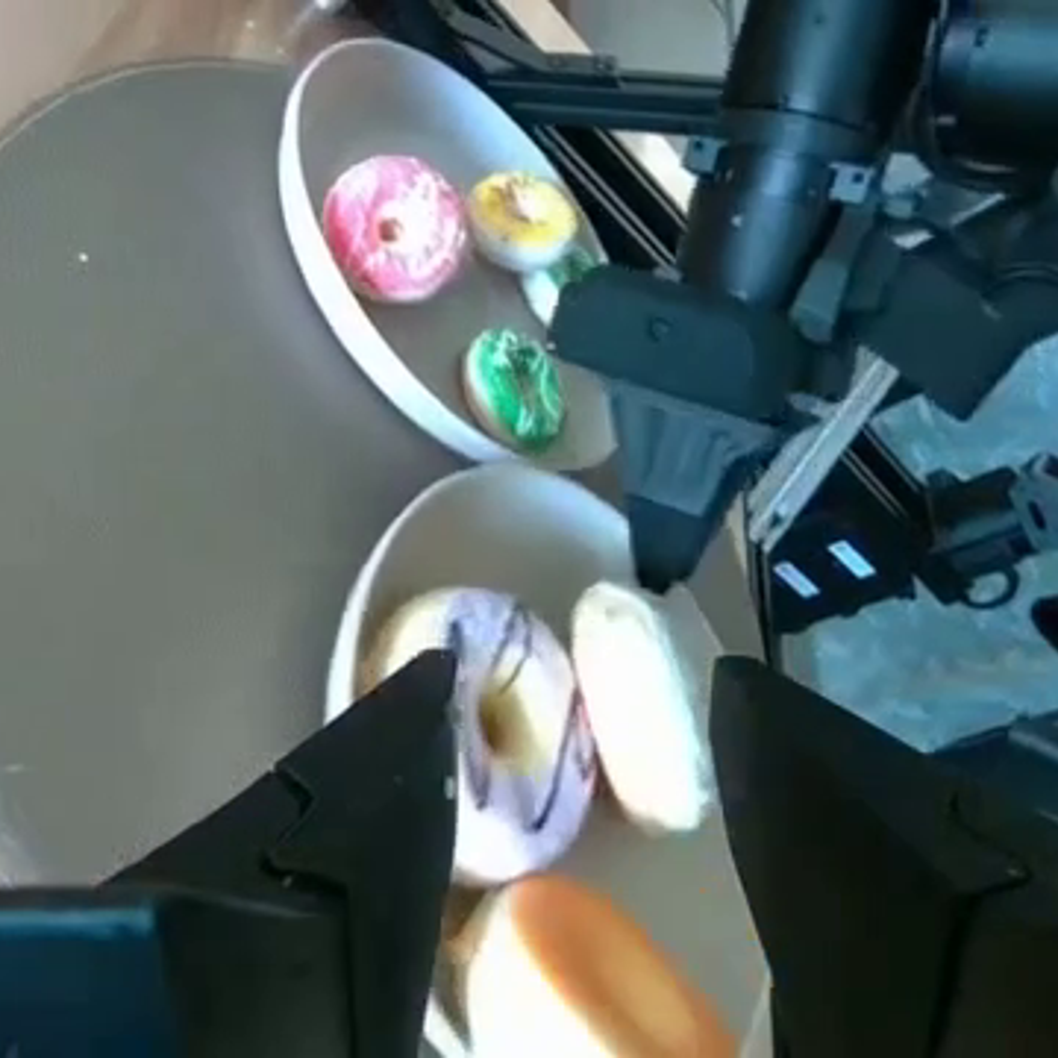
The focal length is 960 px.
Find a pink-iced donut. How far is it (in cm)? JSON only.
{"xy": [389, 207], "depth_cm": 35.4}
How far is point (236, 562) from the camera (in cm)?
27.1
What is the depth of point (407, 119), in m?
0.411
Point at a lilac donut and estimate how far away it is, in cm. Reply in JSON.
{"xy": [521, 724], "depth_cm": 27.8}
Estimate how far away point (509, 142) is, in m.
0.458
